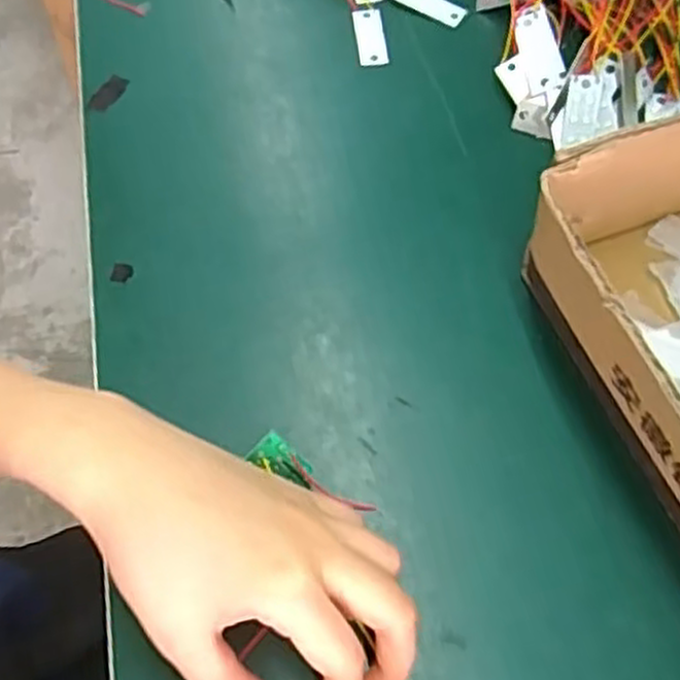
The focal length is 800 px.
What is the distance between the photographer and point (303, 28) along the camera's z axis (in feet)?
1.565

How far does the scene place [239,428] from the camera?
1.186ft

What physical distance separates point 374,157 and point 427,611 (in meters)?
0.228

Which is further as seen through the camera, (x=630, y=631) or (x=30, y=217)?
(x=30, y=217)

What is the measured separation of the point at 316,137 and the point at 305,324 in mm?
115

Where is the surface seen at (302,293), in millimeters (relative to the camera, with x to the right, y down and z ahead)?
(-19, -24, 393)

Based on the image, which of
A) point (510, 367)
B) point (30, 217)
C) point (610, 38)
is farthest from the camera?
point (30, 217)

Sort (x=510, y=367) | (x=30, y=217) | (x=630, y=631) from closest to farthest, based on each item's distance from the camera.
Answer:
(x=630, y=631) < (x=510, y=367) < (x=30, y=217)

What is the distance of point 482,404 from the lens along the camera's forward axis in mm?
362

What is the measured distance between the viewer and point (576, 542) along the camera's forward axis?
1.110ft

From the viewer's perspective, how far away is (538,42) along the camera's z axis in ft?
1.441

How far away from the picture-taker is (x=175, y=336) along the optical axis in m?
0.383

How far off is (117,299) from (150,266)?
0.079ft

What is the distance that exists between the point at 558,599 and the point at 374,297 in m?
0.153

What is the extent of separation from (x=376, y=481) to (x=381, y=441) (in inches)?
0.71

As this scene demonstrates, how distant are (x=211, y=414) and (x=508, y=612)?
0.148 m

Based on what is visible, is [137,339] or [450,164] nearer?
[137,339]

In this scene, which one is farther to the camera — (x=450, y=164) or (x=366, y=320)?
(x=450, y=164)

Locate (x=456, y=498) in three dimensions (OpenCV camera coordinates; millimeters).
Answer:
(48, 65, 345)

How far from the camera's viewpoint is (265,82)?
45.7 cm

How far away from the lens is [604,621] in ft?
1.070

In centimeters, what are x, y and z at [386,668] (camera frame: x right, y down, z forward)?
(1.6, 11.6, 29.6)

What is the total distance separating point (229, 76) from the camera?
0.459 m
